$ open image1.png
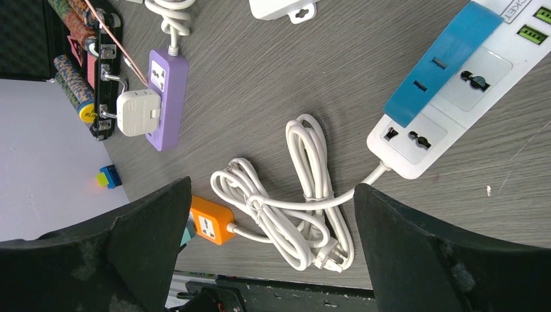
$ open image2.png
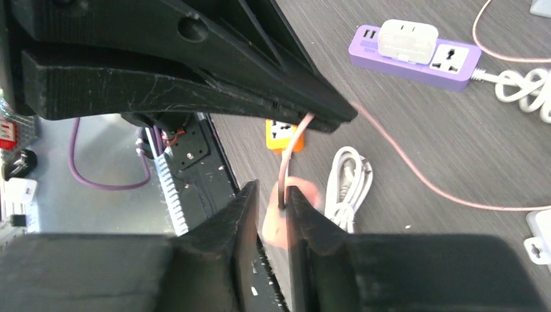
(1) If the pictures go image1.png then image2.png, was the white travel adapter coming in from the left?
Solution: yes
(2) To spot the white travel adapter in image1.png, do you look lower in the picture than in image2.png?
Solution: yes
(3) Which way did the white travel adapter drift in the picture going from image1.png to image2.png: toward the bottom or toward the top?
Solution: toward the top
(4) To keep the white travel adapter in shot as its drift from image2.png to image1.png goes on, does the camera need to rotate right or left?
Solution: left
